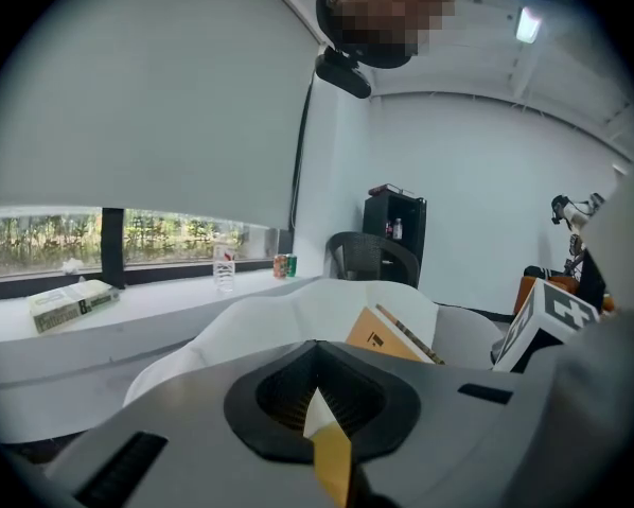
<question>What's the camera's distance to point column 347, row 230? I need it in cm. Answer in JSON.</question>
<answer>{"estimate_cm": 132.4}</answer>
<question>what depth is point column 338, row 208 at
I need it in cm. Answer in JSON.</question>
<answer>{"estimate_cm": 108.5}</answer>
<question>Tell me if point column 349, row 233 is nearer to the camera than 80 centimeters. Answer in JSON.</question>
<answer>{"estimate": false}</answer>
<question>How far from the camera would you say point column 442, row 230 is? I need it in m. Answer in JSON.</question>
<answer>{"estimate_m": 1.524}</answer>
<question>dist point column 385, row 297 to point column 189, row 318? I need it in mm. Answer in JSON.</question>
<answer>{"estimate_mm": 565}</answer>
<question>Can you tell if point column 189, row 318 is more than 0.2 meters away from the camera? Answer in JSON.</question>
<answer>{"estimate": true}</answer>
